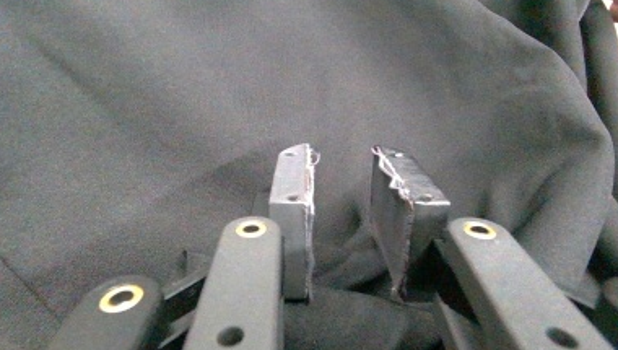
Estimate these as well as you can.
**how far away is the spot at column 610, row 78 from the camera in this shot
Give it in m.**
0.256

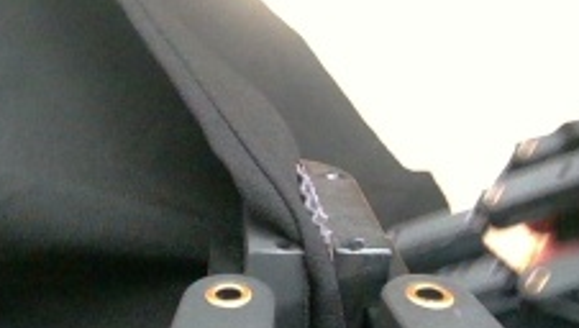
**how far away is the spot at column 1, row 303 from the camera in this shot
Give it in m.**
0.174

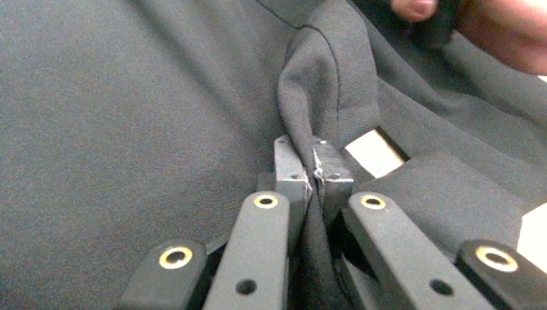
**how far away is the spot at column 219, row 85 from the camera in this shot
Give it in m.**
0.164

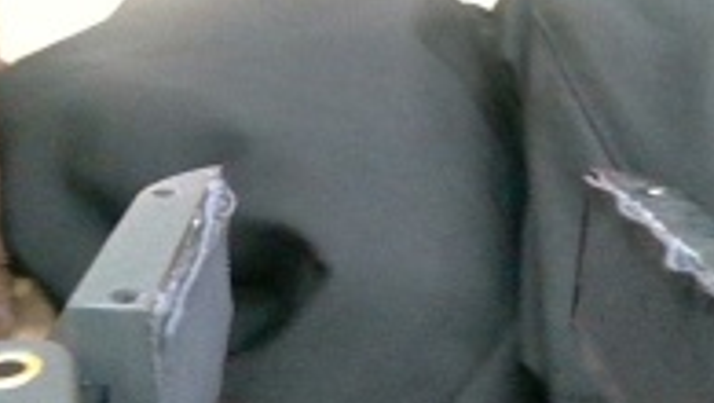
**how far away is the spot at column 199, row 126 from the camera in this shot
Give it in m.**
0.201

